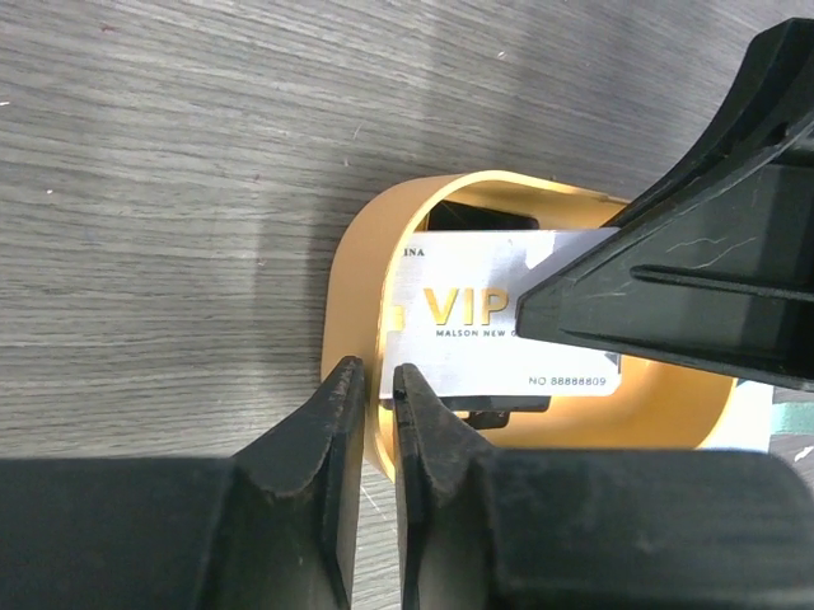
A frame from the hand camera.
What forward distance along the gripper's pointing direction separates the fingertips from the silver VIP credit card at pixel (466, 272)?
A: 7 centimeters
B: 4 centimeters
B
How far to the left or right of where the gripper is pointing is the silver VIP credit card?
A: 3 centimeters to the right
B: 3 centimeters to the left
A
